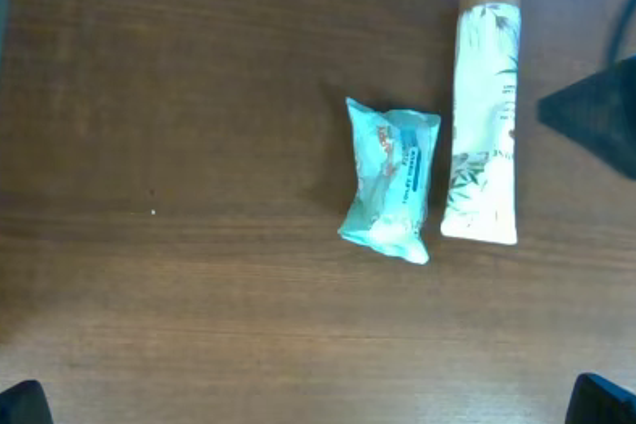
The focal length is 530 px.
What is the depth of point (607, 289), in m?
0.464
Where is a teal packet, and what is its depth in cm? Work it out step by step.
Position in the image: (396, 134)
Endpoints: (382, 252), (393, 111)
Span in the image = sqrt((393 - 382)^2 + (252 - 111)^2) = 141 px
Real span: about 11.2 cm
Depth = focal length * real span / span in the image = 530 * 11.2 / 141 = 42.1 cm
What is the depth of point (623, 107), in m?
0.285
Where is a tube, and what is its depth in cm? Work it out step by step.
Position in the image: (481, 189)
Endpoints: (453, 106), (513, 108)
Span in the image = sqrt((513 - 453)^2 + (108 - 106)^2) = 60 px
Real span: about 4.5 cm
Depth = focal length * real span / span in the image = 530 * 4.5 / 60 = 39.8 cm
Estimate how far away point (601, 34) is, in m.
0.474
